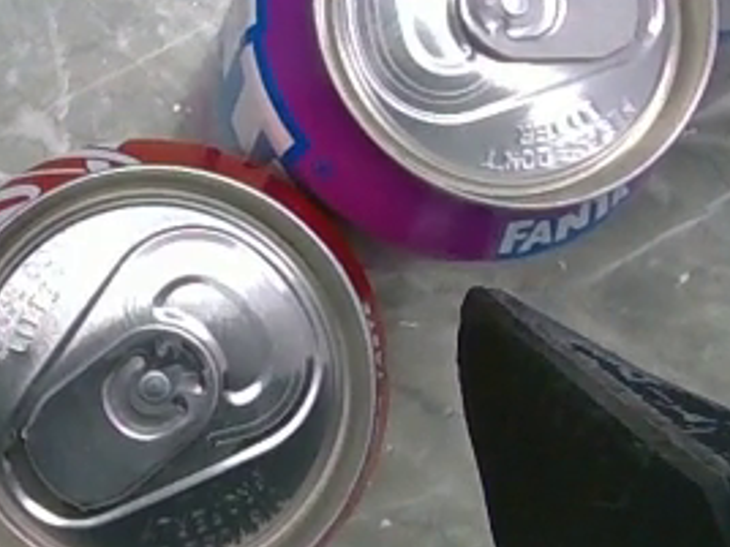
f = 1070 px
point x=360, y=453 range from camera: 156 mm
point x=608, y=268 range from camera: 265 mm
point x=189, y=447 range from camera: 149 mm
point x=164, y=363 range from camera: 147 mm
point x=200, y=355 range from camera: 147 mm
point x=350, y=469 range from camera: 155 mm
